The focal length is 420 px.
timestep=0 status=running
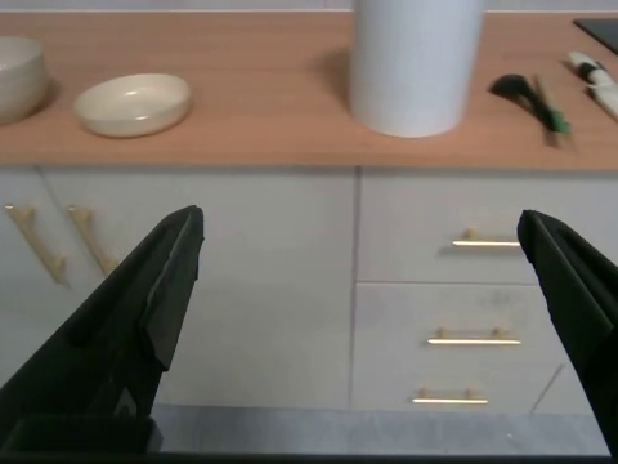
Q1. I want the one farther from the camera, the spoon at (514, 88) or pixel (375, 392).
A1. Pixel (375, 392).

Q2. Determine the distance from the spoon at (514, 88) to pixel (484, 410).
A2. ~77.5 centimeters.

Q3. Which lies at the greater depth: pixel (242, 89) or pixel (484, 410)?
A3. Pixel (484, 410).

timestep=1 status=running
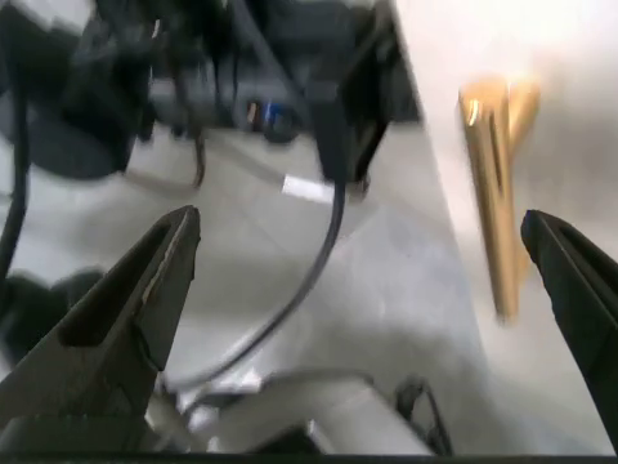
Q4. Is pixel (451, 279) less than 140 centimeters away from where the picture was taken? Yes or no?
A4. Yes.

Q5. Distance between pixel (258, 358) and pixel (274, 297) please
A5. ~13.6 centimeters.

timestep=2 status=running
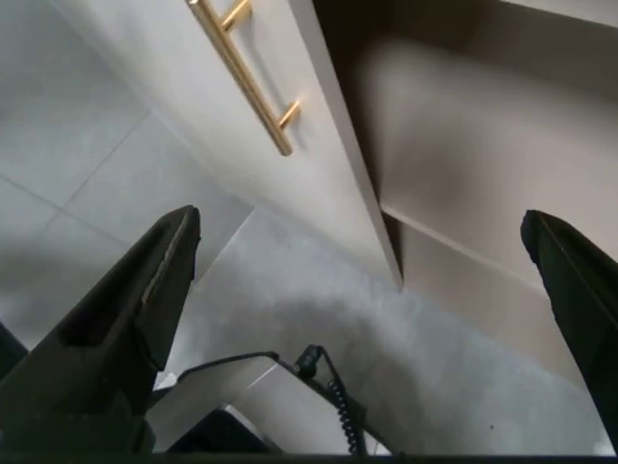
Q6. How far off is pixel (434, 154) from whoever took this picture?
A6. ~48.3 centimeters.

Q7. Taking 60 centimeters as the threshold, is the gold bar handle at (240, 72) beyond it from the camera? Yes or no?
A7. No.

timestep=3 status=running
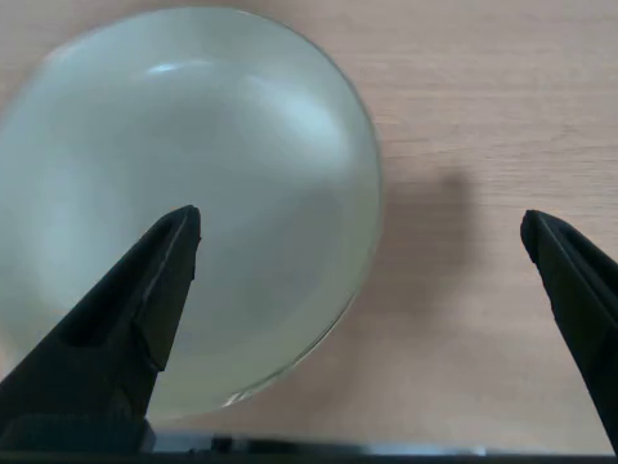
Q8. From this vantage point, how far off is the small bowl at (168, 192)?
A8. ~15.8 centimeters.

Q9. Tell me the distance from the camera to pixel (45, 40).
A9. ~17.8 centimeters.

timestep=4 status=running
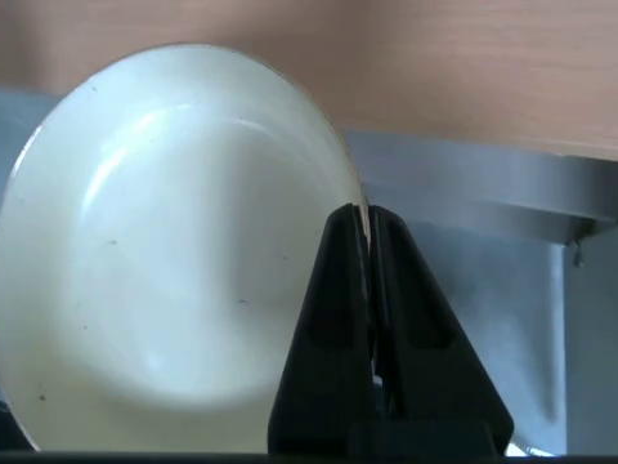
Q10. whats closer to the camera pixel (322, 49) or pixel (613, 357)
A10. Pixel (322, 49).

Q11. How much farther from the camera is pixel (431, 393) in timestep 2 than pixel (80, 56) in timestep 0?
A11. 10.5 centimeters.

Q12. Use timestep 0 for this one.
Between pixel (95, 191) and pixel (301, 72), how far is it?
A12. ~31.7 centimeters.

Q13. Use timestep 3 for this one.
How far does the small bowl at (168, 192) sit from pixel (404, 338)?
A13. ~9.8 centimeters.

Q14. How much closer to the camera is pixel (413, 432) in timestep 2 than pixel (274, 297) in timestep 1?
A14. 21.0 centimeters.

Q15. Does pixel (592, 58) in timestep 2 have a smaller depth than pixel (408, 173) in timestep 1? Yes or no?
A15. Yes.

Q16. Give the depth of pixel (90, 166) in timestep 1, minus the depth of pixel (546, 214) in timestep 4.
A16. -48.0 centimeters.

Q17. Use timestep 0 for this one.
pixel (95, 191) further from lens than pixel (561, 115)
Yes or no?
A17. Yes.

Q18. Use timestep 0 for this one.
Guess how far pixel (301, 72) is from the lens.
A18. ~59.5 centimeters.

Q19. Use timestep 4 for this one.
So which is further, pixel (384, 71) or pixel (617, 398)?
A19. Pixel (617, 398).

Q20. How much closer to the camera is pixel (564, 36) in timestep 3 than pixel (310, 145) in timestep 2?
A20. 21.0 centimeters.

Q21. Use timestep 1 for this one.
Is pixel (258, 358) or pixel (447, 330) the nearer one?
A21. Pixel (447, 330).

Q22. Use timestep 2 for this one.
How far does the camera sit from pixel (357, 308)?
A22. ~86.1 centimeters.

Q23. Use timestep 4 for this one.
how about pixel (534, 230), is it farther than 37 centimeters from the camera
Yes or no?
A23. Yes.

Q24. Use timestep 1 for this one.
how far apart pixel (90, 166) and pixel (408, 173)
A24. ~44.8 centimeters.

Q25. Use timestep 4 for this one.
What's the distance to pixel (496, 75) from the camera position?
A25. ~19.0 centimeters.

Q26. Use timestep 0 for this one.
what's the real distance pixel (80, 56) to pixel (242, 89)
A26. ~27.9 centimeters.

